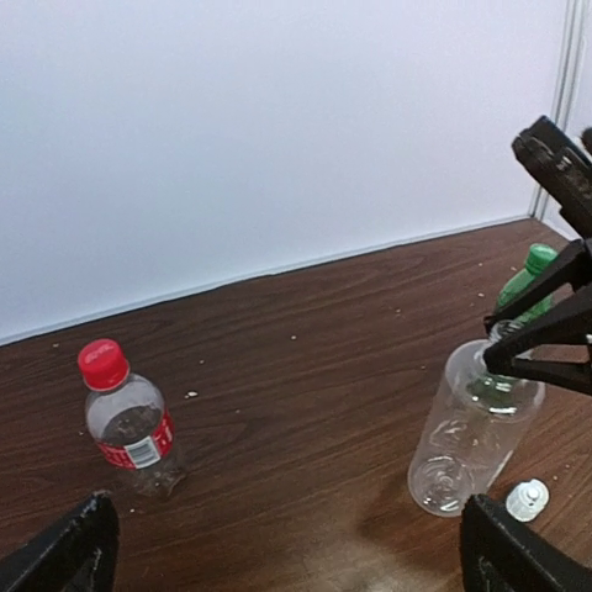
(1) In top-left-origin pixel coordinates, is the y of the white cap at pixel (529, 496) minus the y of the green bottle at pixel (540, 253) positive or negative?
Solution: positive
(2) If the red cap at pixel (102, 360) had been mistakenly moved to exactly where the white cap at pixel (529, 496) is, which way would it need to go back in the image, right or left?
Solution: left
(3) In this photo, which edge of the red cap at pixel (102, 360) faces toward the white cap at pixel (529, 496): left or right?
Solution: right
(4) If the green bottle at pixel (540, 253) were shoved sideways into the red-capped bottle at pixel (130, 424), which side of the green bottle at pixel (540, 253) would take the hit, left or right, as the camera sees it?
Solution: left
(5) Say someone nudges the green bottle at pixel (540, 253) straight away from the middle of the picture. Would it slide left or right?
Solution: right
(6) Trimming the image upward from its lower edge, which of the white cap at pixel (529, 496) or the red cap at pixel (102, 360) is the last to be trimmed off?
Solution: the red cap
